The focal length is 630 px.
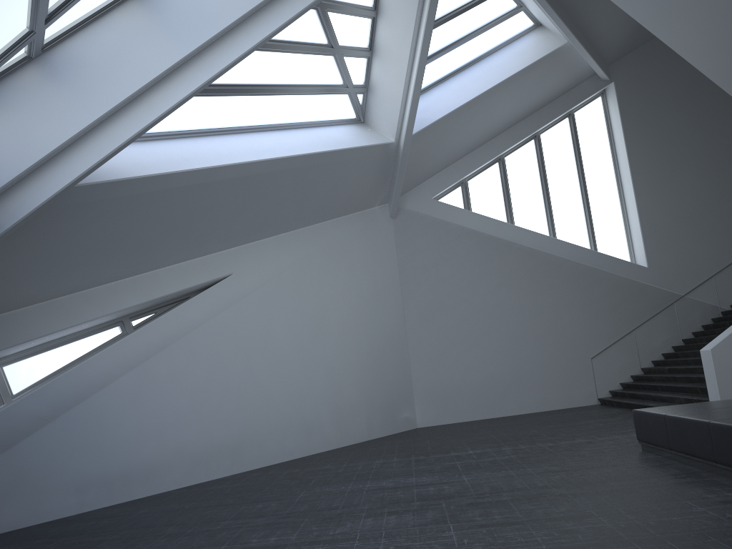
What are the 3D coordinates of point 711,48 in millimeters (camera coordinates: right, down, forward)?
(6259, -4097, 11481)

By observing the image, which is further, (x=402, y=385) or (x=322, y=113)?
(x=402, y=385)

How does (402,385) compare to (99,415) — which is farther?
(402,385)

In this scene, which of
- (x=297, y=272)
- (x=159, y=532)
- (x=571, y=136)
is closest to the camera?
(x=159, y=532)

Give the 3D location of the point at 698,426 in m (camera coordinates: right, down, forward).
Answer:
(3.69, 1.68, 7.02)

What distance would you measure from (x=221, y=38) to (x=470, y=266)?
10243 millimetres

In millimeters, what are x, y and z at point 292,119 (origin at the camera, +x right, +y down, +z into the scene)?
(-1559, -3292, 13486)

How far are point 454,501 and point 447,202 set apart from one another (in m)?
12.4

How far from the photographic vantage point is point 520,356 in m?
17.3

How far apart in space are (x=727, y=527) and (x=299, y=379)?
30.0ft

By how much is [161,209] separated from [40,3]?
3915 millimetres

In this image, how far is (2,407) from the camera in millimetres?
8800

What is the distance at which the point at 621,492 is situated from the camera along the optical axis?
21.2ft

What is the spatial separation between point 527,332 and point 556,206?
415 cm

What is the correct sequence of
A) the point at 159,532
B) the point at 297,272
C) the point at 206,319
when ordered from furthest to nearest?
the point at 297,272 > the point at 206,319 > the point at 159,532

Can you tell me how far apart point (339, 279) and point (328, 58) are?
4869 mm

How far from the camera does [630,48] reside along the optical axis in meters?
19.7

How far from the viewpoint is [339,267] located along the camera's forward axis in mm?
14831

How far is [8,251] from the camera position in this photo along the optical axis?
831 centimetres

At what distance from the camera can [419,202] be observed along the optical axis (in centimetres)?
1747

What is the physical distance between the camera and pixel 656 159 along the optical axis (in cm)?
1941

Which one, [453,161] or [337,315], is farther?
[453,161]

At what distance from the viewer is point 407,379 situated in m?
16.4
